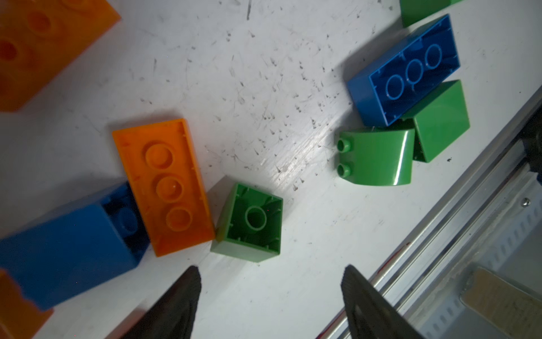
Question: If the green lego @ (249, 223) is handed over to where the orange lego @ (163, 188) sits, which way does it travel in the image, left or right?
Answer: left

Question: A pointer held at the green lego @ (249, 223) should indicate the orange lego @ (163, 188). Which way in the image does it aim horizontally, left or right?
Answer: left

